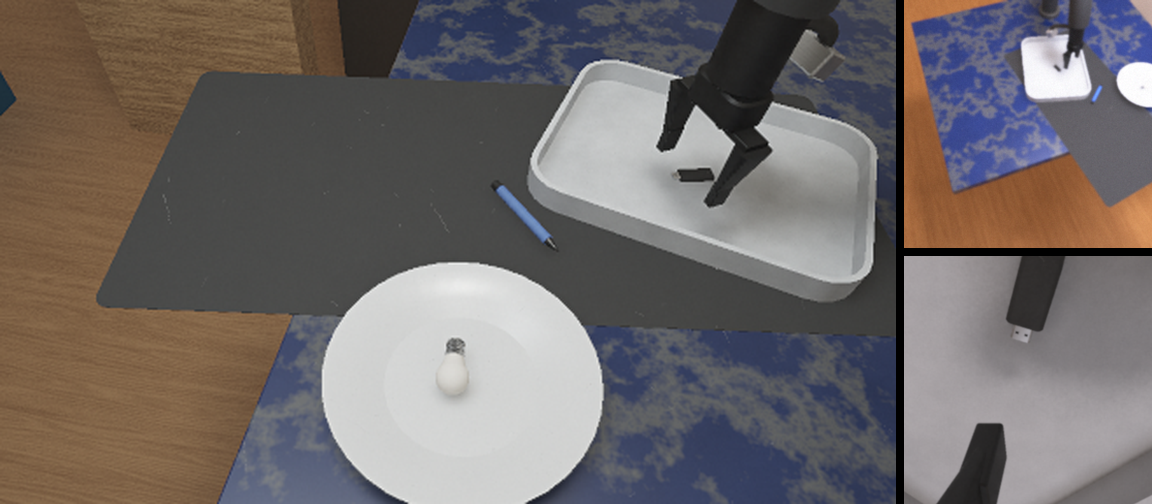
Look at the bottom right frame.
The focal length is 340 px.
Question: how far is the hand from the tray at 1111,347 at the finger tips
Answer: About 1.6 inches straight-line.

